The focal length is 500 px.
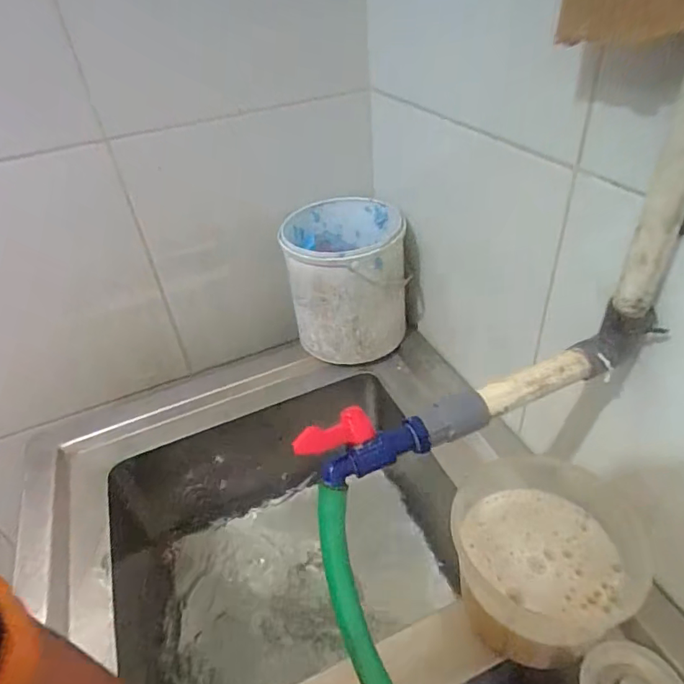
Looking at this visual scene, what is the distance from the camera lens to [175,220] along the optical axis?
2.235 ft

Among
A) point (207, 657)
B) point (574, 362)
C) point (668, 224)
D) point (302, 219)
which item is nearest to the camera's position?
point (668, 224)

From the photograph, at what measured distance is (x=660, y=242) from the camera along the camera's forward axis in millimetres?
348

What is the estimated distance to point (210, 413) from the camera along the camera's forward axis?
73.4 centimetres

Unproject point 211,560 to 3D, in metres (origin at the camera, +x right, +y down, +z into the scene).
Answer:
(-0.178, 0.300, 0.681)

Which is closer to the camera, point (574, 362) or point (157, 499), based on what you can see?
point (574, 362)

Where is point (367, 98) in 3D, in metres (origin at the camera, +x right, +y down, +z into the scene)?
(0.034, -0.329, 0.670)

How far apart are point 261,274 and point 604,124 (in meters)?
0.505

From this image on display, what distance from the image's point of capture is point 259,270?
0.759 m

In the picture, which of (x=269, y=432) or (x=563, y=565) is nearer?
(x=563, y=565)

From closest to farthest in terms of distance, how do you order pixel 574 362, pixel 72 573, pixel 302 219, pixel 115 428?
pixel 574 362 → pixel 72 573 → pixel 115 428 → pixel 302 219

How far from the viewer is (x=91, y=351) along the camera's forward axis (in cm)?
80.0

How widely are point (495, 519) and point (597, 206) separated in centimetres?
30.0

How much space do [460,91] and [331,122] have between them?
0.700 ft

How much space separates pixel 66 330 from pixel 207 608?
47.0cm

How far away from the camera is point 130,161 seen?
0.619 meters

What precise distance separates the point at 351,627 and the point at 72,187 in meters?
0.635

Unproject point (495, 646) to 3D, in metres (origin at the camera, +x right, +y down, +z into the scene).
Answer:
(0.145, 0.288, 0.469)

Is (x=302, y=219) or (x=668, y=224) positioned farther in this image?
(x=302, y=219)

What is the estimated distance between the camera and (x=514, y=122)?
761 mm

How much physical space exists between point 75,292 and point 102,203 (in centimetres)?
16.4

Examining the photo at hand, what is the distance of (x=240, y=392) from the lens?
0.770 m

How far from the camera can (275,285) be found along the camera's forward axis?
78.9cm
